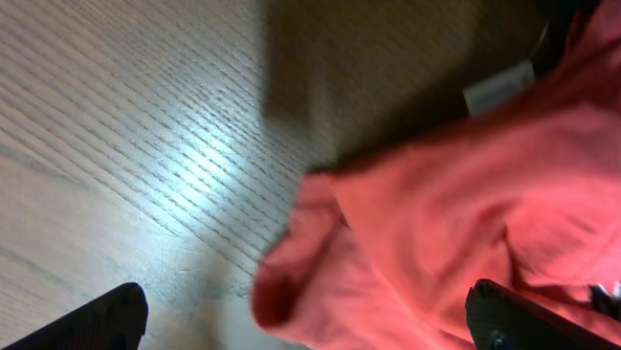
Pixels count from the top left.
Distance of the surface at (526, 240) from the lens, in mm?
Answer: about 154 mm
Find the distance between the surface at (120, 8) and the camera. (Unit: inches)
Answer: about 5.6 in
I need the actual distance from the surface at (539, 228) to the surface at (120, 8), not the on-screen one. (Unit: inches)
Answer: about 8.1 in
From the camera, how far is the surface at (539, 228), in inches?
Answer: about 5.9 in
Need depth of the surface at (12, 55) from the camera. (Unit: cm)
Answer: about 14.8 cm
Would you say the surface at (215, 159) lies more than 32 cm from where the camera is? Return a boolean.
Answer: false
